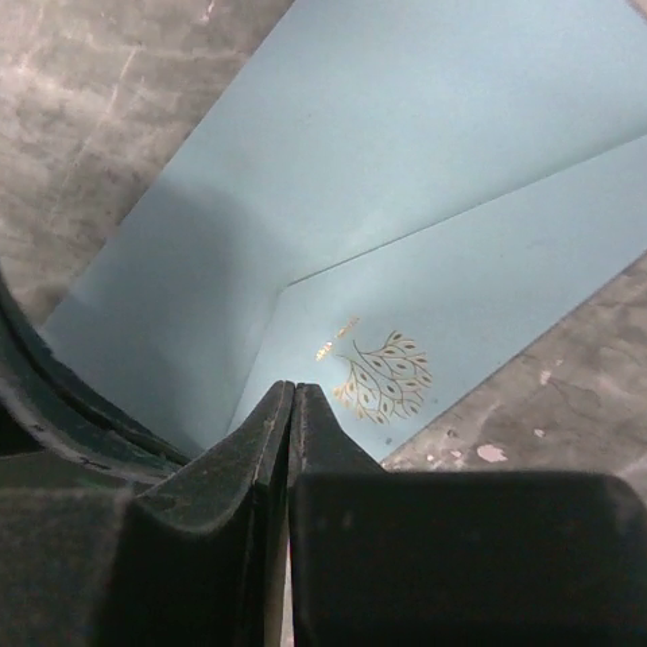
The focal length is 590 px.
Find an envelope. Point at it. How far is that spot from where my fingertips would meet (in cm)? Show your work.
Where the fingertips would meet: at (296, 394), depth ~ 14.9 cm
Envelope: at (445, 155), depth ~ 15.8 cm
Forward = object depth - fingertip depth = 15.8 - 14.9 = 0.9 cm
Right of the fingertips ~ 4.0 cm
Down from the fingertips ~ -6.3 cm
Total distance = sqrt(forward**2 + right**2 + down**2) = sqrt(0.9**2 + 4.0**2 + (-6.3)**2) = 7.5 cm
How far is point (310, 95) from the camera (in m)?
0.162
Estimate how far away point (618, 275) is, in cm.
15.6
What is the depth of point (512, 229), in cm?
15.8
